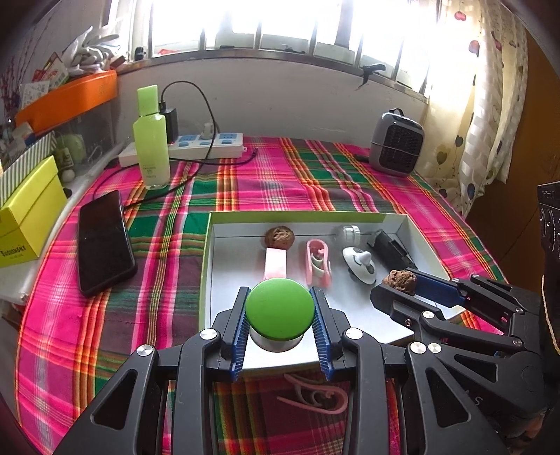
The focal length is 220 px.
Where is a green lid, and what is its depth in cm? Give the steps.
Location: (279, 305)
Edges: (245, 309), (314, 309)
Size in the image = 314 - 245 = 69 px
True size ≈ 3.2 cm
Distance = focal length × true size / size in the image = 220 × 3.2 / 69 = 10.2 cm
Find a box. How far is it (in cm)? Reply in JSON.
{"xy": [234, 248], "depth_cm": 21.7}
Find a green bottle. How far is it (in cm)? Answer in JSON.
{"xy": [150, 134], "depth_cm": 22.5}
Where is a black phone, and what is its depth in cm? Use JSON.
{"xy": [105, 258], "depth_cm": 17.3}
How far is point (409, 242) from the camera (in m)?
0.24
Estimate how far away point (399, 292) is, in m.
0.12
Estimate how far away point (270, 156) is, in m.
0.39
